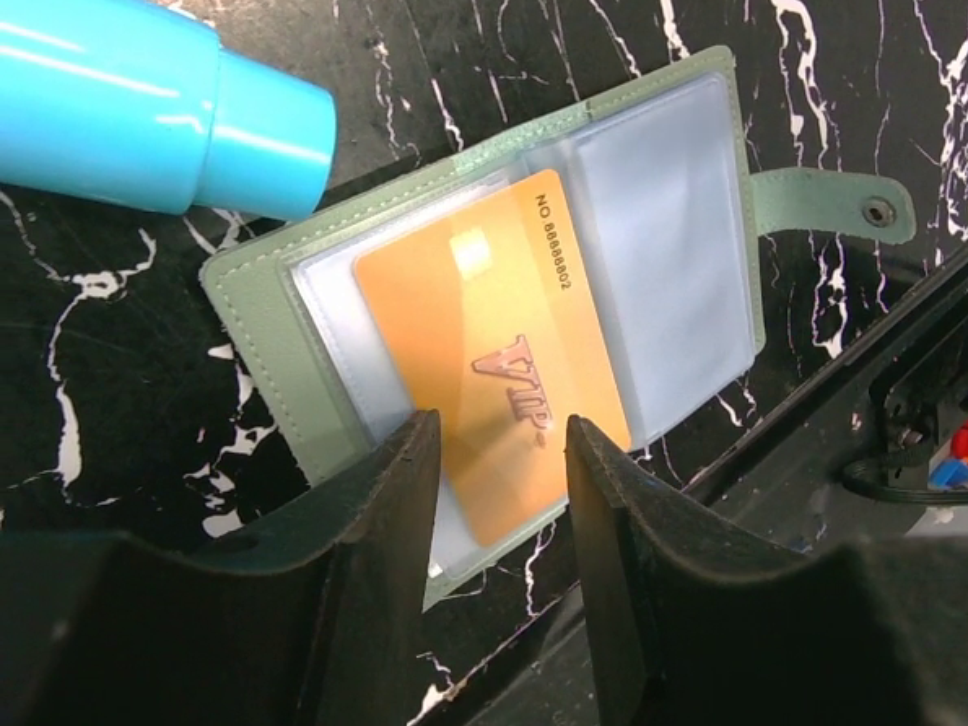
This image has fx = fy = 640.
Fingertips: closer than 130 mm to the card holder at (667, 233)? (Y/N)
Y
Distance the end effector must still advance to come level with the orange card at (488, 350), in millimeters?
roughly 18 mm
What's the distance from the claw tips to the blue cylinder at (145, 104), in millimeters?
roughly 94 mm
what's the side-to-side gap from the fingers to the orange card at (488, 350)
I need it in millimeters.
left by 3 mm
